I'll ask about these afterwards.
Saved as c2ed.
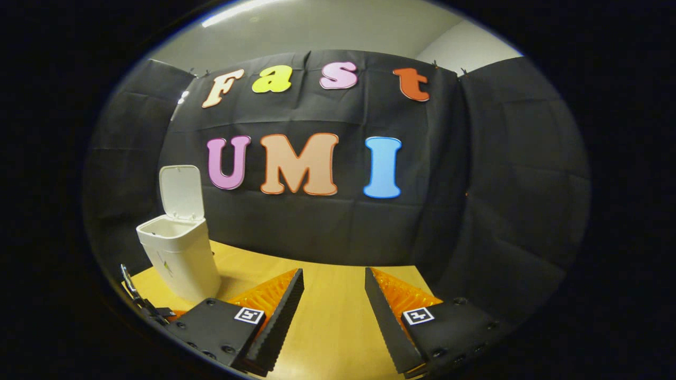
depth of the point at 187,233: 29.5 centimetres
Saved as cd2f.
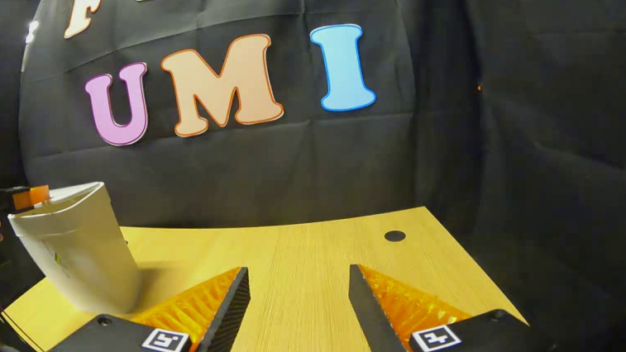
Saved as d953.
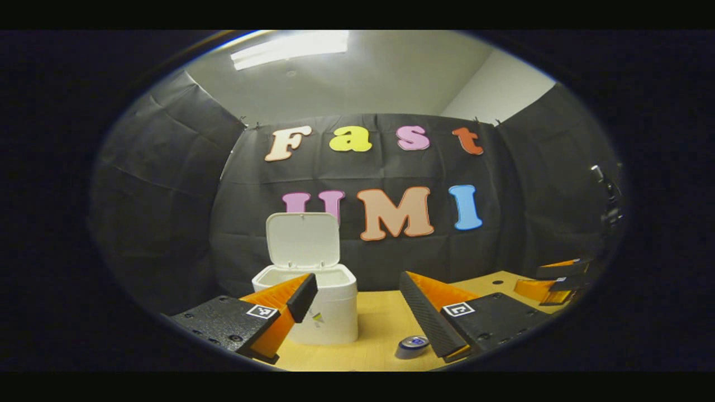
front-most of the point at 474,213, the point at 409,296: the point at 409,296
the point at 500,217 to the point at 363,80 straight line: 187.3 centimetres
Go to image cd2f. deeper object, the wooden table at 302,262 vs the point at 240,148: the point at 240,148
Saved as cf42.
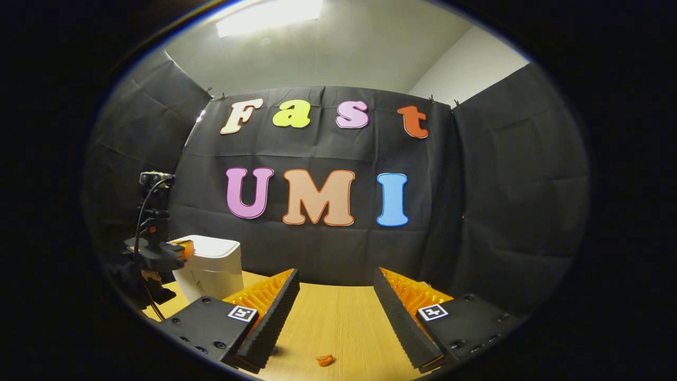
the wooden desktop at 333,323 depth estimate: 46.1 centimetres
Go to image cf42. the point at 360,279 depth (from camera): 80.5 centimetres
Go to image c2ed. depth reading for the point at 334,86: 71.9 centimetres
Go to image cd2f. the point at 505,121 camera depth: 71.5 centimetres
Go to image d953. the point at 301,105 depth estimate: 173.6 centimetres
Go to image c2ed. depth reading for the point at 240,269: 59.8 centimetres
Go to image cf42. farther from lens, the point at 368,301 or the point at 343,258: the point at 343,258
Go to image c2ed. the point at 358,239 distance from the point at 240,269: 55.9 centimetres
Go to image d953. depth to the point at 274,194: 83.9 centimetres
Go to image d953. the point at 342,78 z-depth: 140.2 centimetres
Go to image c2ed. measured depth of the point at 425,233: 73.8 centimetres
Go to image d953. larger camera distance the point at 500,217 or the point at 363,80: the point at 363,80
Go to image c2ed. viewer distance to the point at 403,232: 73.8 centimetres
